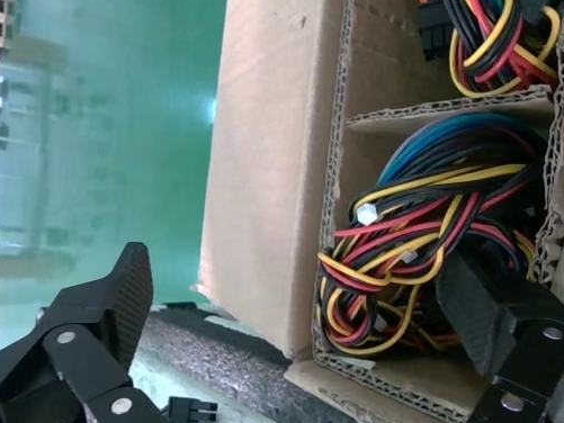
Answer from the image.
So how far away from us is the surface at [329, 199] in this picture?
20.1 centimeters
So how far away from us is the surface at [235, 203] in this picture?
26.8 centimeters
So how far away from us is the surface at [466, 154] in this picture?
16.4 centimeters
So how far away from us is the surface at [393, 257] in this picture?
16.7 centimeters
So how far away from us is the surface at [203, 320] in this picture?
39.9 centimeters
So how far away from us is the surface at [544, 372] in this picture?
9.7 centimeters
